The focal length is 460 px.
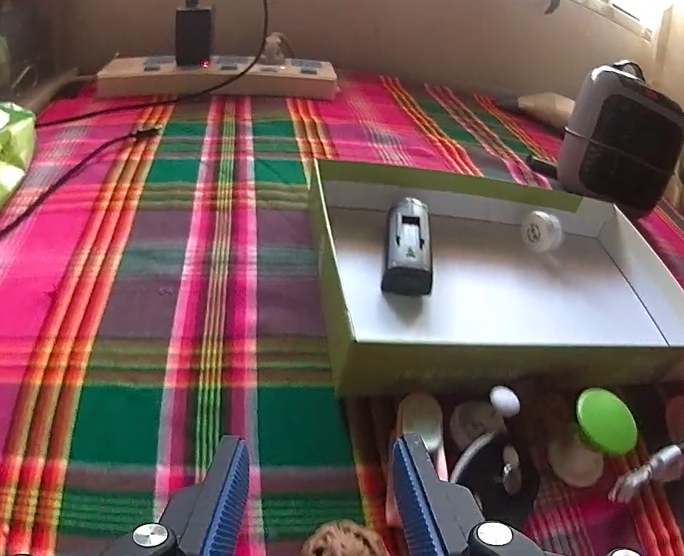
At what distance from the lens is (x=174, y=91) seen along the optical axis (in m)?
0.424

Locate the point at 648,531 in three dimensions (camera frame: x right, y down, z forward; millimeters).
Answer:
(147, 112, 153)

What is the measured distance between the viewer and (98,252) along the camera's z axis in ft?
0.751

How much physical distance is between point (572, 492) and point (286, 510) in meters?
0.124

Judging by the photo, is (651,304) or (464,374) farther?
(651,304)

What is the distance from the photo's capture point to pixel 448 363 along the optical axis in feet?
0.566

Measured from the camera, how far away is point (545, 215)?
0.941 ft

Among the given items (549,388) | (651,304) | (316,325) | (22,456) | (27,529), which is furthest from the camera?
(651,304)

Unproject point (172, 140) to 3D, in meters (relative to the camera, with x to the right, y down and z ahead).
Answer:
(-0.135, -0.115, 0.341)

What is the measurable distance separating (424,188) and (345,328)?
15.0 centimetres

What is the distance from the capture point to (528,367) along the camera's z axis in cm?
18.5

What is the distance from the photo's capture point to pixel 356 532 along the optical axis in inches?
4.78

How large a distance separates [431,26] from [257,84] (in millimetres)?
294

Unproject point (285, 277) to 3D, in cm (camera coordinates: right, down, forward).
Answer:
(-2.9, -0.1, 23.6)

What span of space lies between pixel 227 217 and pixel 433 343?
0.159 m

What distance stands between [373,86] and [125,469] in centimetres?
51.2

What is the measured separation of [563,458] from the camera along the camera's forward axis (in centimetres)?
17.3

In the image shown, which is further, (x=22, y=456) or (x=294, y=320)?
(x=294, y=320)

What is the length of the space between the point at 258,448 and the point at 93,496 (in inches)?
2.62

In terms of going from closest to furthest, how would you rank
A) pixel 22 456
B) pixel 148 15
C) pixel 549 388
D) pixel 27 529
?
pixel 27 529 → pixel 22 456 → pixel 549 388 → pixel 148 15

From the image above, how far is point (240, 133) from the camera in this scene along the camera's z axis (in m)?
0.364

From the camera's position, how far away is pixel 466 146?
42.8 centimetres

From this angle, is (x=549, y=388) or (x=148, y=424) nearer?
(x=148, y=424)
